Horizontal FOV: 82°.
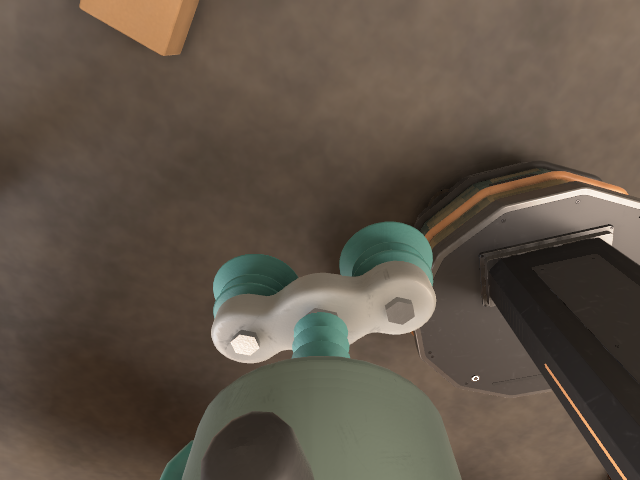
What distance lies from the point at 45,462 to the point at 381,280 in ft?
6.569

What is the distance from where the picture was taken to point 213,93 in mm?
822

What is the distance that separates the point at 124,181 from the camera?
92.0 centimetres

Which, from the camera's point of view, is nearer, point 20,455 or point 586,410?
point 586,410

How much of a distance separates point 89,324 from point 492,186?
1.202 metres

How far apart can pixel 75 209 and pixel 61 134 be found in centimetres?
19.5

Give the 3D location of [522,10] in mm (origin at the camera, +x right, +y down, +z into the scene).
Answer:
(413, -468, 747)

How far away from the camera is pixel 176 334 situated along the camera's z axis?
3.815ft

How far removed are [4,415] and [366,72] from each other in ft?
5.616

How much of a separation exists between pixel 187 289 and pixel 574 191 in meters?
0.976

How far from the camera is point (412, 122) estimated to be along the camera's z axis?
2.796 ft

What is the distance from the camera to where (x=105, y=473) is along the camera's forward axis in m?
1.528

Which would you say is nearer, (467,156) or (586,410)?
(586,410)

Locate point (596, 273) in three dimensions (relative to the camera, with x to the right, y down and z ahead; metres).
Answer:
(0.458, 0.055, 0.607)

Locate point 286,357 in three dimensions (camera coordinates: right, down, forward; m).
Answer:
(-0.111, 0.389, 1.211)

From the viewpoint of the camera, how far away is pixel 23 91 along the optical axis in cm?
82.0

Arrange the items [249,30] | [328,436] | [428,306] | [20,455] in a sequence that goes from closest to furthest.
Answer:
1. [328,436]
2. [428,306]
3. [249,30]
4. [20,455]

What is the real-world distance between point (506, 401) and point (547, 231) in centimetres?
88.7

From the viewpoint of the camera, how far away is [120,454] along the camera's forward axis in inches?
57.68

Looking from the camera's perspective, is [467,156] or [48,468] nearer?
[467,156]

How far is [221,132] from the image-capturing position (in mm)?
863

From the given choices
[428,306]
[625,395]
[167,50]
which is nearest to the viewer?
[428,306]

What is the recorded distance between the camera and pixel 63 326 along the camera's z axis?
114.7cm
